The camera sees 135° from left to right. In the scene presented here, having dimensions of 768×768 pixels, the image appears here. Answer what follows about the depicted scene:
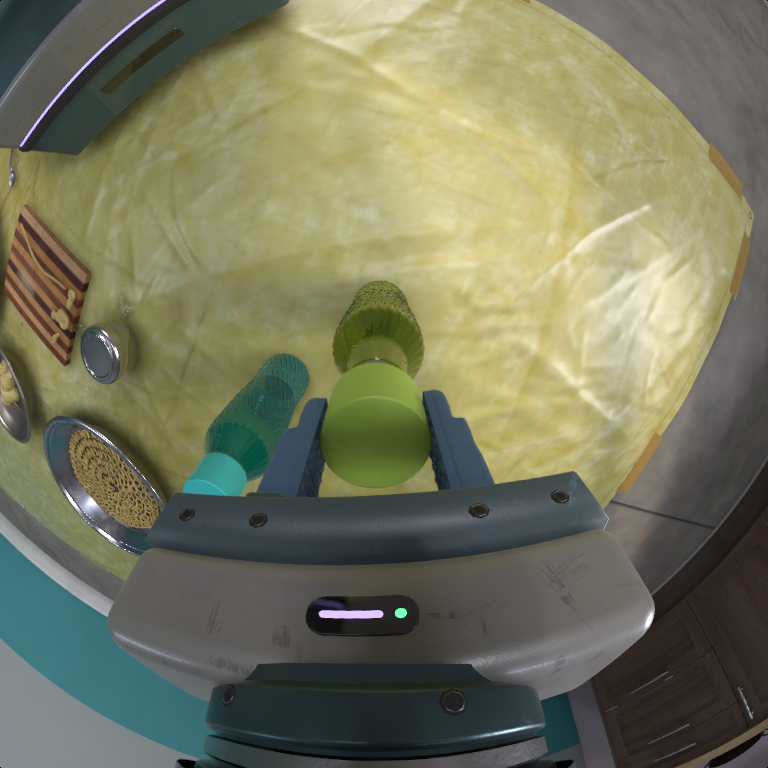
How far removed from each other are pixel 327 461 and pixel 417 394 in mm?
51

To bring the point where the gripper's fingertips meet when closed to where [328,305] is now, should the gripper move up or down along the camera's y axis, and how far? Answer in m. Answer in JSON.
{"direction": "up", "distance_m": 0.123}

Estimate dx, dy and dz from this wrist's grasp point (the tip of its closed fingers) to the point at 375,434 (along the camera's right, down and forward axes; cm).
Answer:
(0.1, 0.7, -3.2)

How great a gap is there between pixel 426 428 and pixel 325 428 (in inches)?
1.61

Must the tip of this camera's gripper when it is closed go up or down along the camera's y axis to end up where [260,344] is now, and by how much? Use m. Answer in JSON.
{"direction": "up", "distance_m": 0.073}

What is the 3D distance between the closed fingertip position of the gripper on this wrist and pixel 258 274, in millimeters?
353

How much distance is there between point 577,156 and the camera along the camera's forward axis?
0.342 metres

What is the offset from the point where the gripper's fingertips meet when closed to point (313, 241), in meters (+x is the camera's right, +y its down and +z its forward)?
(-0.091, -0.205, 0.241)

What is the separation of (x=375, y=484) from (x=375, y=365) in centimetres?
5.5

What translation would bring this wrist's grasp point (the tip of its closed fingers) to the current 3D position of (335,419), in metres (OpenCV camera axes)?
(-0.015, 0.000, -0.035)

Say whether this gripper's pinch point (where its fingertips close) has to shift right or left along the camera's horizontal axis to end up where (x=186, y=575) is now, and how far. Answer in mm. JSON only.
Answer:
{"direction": "left", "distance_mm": 36}

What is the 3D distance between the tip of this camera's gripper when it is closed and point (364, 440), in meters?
0.033

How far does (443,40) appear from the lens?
0.899ft

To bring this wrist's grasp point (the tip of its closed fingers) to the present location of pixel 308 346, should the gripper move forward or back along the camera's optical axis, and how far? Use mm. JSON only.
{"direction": "forward", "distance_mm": 302}

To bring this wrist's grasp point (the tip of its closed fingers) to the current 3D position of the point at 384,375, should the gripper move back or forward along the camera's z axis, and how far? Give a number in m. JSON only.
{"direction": "back", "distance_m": 0.019}

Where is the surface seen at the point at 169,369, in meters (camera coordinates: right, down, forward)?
(-0.368, -0.025, 0.477)

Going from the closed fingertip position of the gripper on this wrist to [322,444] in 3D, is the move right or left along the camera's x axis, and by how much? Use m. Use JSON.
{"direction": "left", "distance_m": 0.022}

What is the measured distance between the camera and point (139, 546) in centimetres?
64.2

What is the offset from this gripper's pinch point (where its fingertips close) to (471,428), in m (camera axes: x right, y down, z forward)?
(0.148, 0.059, 0.358)

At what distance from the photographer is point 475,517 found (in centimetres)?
6.5
